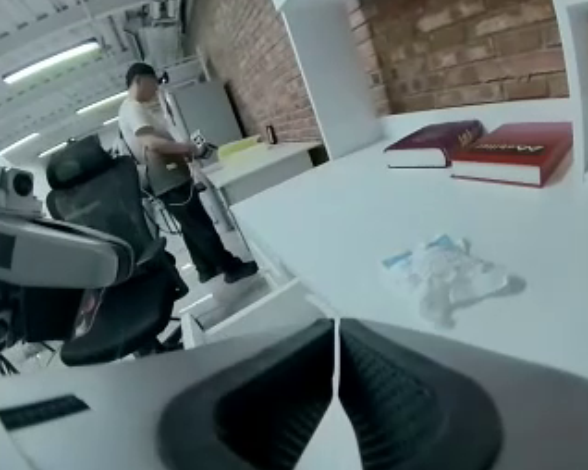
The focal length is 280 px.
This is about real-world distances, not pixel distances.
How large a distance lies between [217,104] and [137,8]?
6.474ft

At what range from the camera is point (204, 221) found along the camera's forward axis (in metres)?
1.92

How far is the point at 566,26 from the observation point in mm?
180

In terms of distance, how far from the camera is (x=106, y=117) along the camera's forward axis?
4.06 metres

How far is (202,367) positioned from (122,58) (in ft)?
17.53

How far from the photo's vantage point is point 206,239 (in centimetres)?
194.8

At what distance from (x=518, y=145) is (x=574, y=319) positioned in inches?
13.98

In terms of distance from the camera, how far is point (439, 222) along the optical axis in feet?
1.14

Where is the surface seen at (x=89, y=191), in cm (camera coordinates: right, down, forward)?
(-96.2, -16.6, 118.1)

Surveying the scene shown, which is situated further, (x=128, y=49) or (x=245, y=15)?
(x=128, y=49)

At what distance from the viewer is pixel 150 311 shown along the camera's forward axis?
1018mm

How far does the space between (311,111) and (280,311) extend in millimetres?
1268

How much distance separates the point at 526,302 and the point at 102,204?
4.878 feet

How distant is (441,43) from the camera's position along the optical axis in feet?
1.96

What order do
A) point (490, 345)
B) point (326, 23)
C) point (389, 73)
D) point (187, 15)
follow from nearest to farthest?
1. point (490, 345)
2. point (326, 23)
3. point (389, 73)
4. point (187, 15)

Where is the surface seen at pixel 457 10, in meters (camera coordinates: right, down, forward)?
(0.414, -0.572, 0.495)

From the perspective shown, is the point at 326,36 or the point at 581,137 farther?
the point at 326,36

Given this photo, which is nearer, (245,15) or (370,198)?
(370,198)

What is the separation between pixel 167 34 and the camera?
10.291 ft

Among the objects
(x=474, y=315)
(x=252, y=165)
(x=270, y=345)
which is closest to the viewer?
(x=270, y=345)

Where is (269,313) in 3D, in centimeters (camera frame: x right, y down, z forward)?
(-4.1, 12.5, 45.2)

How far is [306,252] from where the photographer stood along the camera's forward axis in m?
0.42

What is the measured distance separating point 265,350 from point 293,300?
1.248 ft
